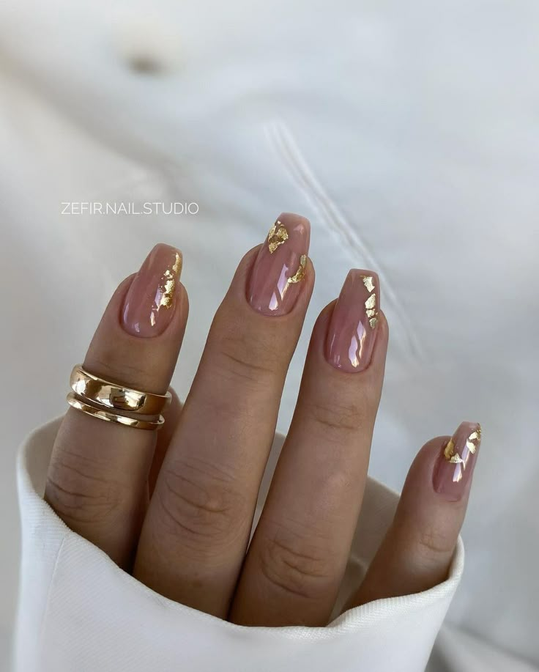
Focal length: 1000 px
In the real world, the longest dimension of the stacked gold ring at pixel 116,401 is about 1.9 cm.
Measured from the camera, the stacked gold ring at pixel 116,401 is 19.7 cm away.
